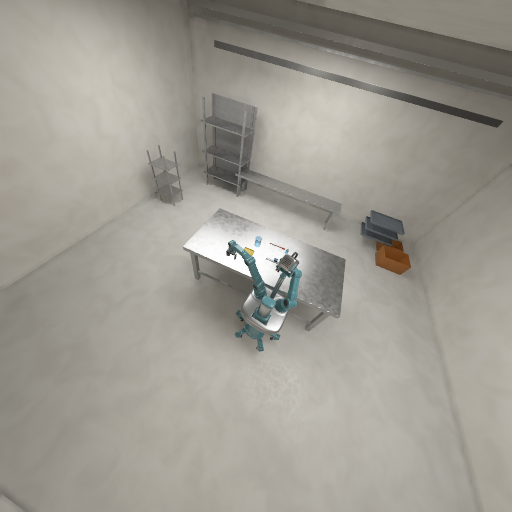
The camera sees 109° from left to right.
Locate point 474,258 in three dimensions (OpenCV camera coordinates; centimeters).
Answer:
(373.6, 4.3, 311.2)

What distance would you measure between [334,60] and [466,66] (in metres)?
1.830

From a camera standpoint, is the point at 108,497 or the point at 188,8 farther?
the point at 188,8

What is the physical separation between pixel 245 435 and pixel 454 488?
2.429m

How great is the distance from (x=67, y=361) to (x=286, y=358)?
2.734 metres

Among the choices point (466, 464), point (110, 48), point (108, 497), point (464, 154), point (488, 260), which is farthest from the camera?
point (464, 154)

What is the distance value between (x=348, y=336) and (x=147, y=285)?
3344 mm

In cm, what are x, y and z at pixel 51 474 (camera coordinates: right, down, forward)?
(-187.8, 200.6, 167.1)

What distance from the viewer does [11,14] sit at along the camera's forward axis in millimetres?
1797

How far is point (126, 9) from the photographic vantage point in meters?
2.578

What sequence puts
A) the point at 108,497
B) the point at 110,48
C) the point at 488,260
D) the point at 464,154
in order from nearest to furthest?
the point at 108,497 < the point at 110,48 < the point at 488,260 < the point at 464,154

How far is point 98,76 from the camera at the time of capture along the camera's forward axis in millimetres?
2586

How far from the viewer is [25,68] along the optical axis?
1996mm

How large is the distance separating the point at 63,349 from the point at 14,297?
1.149 metres

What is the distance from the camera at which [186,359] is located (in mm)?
2391

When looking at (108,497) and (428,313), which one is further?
(428,313)

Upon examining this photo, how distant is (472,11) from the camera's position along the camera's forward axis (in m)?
1.487

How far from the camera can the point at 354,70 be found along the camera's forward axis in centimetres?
311.6

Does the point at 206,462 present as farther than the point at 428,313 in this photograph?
No

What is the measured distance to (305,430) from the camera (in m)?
2.148

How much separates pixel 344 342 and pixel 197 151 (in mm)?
5855

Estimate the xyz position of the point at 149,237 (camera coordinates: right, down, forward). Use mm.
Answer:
(-2061, -358, 3522)

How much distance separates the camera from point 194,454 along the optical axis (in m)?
1.889
